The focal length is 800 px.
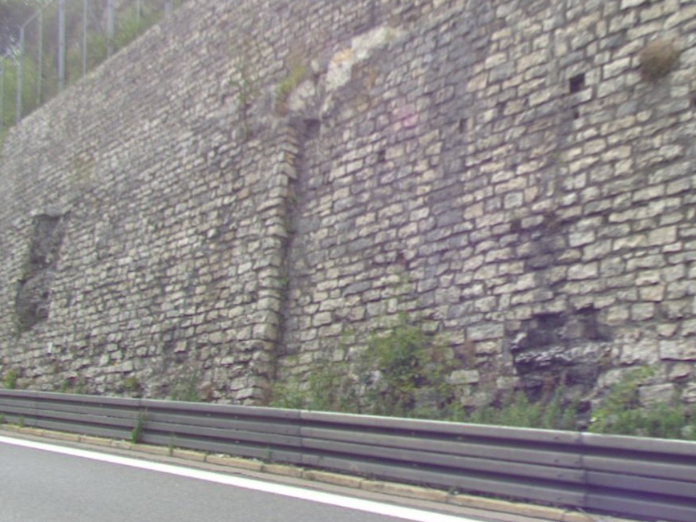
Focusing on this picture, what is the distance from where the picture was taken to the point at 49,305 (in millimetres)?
18050

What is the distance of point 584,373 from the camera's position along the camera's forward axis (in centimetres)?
781

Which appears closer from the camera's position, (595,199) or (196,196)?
(595,199)

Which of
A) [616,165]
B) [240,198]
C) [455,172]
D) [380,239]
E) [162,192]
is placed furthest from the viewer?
[162,192]

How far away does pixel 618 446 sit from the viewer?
6248mm

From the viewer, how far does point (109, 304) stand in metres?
15.7

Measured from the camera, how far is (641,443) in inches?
241

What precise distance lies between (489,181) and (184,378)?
6.06m

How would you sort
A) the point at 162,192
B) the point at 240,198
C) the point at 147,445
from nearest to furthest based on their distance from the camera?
the point at 147,445, the point at 240,198, the point at 162,192

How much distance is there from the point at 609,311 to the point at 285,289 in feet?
18.1

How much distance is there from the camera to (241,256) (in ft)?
41.8

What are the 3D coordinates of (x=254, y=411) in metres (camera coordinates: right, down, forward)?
(-1.15, 1.85, 10.25)

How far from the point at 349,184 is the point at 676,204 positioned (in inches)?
207

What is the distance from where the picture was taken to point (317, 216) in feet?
39.6

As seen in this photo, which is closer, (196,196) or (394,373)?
(394,373)

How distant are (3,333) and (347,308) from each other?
1163cm

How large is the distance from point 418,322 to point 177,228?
6367mm

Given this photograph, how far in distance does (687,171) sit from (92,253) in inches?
493

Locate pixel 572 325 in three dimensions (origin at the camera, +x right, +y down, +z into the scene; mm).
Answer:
(2366, 658, 8181)

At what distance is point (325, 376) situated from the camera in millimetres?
10929

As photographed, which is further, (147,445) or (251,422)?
(147,445)

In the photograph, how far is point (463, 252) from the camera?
378 inches

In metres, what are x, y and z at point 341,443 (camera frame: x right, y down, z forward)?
(-0.06, 1.97, 8.90)
